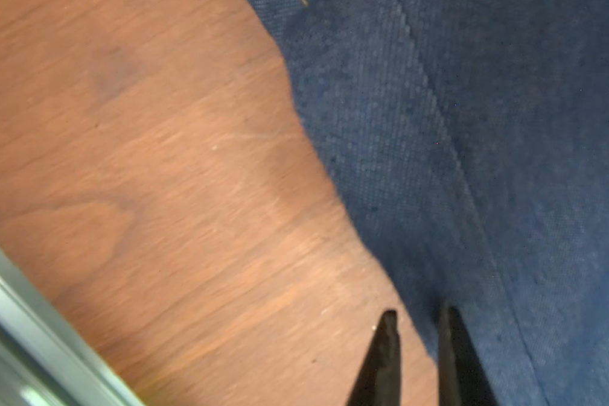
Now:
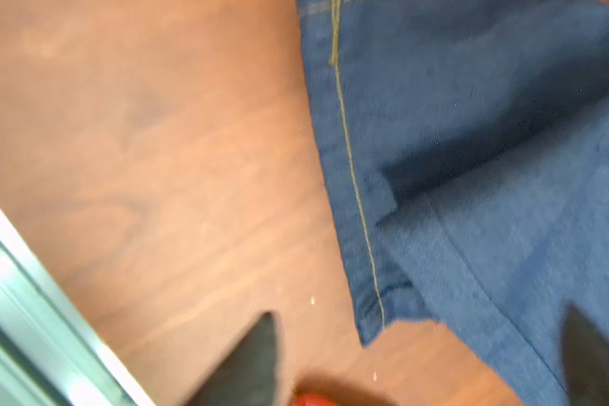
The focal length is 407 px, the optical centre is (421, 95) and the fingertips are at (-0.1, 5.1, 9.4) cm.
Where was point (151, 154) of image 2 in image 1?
[130, 129]
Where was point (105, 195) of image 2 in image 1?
[86, 186]
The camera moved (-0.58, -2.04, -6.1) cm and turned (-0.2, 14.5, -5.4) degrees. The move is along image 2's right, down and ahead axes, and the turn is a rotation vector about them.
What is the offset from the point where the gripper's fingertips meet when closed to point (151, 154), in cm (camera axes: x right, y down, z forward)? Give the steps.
In image 1: (130, 129)
Lens distortion: small
With the camera's turn undone = (130, 129) rotated by (0.2, -14.5, 5.4) degrees = (-68, 96)
Parallax in x = -68 - 151 = -219 px
Pixels from centre = -68 - 421 = -489 px
Depth = (focal length × move right - pixels from centre × move ahead) / parallax = (407 × (-0.58) - (-489) × (-6.1)) / (-219) = (-236.06 - 2982.9) / (-219) = -3218.96 / (-219) = 14.7 cm
Right of the camera = (x - centre x) × depth / focal length = (151 - 421) × 14.7 / 407 = -9.8 cm
Down from the camera = (y - centre y) × depth / focal length = (154 - 95) × 14.7 / 407 = 2.1 cm
From the fingertips = (right, down, depth) - fingertips = (-9.8, 2.1, 14.7) - (-0.1, 5.1, 9.4) = (-9.7, -3.0, 5.3) cm
Between the fingers? no
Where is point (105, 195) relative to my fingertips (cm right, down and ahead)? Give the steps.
In image 1: (86, 186)
Lens distortion: small
With the camera's turn undone = (86, 186) rotated by (0.2, -14.5, 5.4) degrees = (-149, 165)
Parallax in x = -149 - 105 = -254 px
Pixels from centre = -149 - 421 = -570 px
Depth = (focal length × move right - pixels from centre × move ahead) / parallax = (407 × (-0.58) - (-570) × (-6.1)) / (-254) = (-236.06 - 3477) / (-254) = -3713.06 / (-254) = 14.6 cm
Right of the camera ≈ -11.3 cm
Down from the camera ≈ 3.3 cm
From the fingertips = (right, down, depth) - fingertips = (-11.3, 3.3, 14.6) - (-0.1, 5.1, 9.4) = (-11.2, -1.8, 5.2) cm
Between the fingers? no
